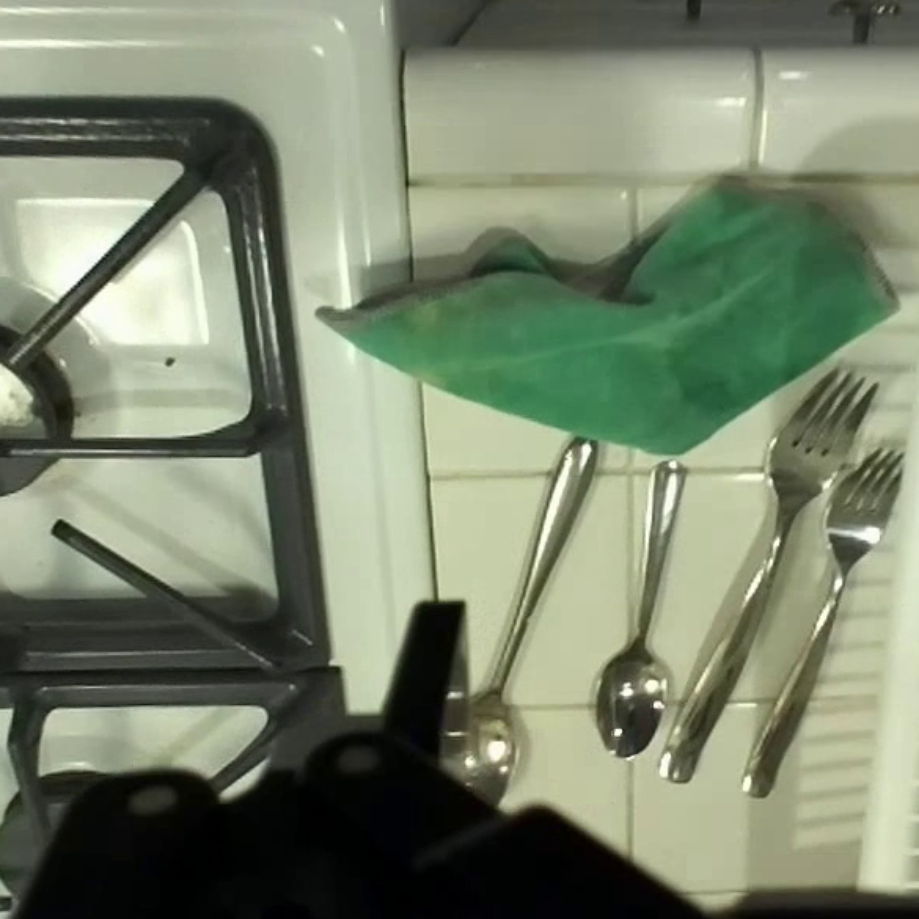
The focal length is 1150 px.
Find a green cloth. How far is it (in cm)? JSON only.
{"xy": [633, 351], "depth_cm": 39.5}
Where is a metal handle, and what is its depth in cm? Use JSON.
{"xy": [787, 712], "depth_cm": 50.3}
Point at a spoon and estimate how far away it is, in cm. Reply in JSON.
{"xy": [633, 684], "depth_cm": 48.8}
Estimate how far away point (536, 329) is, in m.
0.39
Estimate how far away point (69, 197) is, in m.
0.42
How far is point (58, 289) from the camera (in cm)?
43.7
